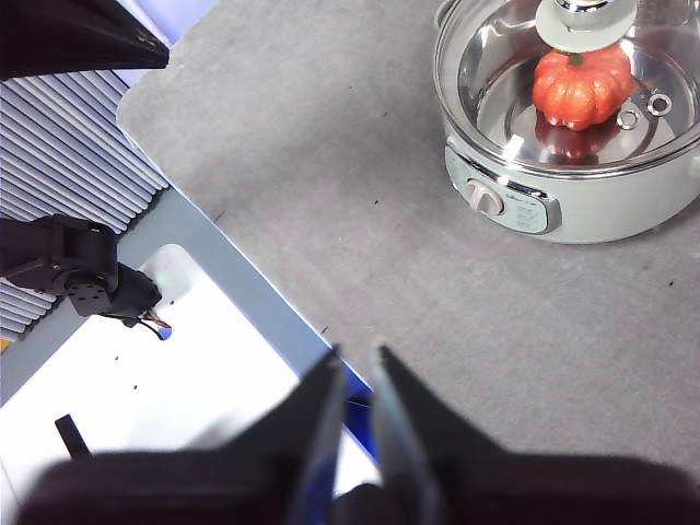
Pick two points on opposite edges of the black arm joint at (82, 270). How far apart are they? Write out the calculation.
True size ≈ 8.8 cm
Endpoints: (75, 308), (91, 222)
Apparent size = √((91 − 75)² + (308 − 222)²) = 87 px
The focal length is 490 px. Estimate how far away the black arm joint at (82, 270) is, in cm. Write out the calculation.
Depth = focal length × true size ÷ apparent size = 490 × 8.8 ÷ 87 = 49.6 cm
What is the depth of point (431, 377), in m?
0.474
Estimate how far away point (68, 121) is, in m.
1.372
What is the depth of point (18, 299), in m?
1.547
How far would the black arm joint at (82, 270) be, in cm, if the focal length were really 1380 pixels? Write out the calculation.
Depth = focal length × true size ÷ apparent size = 1380 × 8.8 ÷ 87 = 139.6 cm
